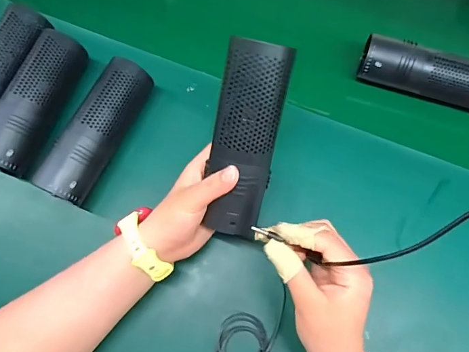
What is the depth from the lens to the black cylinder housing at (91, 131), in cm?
40.4
